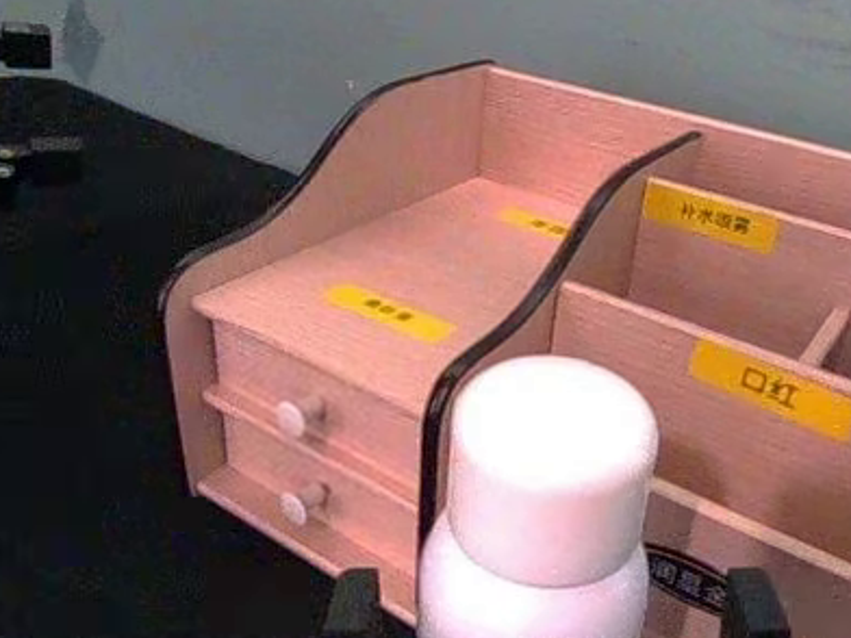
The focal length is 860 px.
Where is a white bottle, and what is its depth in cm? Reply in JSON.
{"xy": [535, 571], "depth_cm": 14.0}
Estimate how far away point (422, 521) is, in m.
0.26
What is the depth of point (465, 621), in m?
0.15
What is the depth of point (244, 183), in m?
0.60
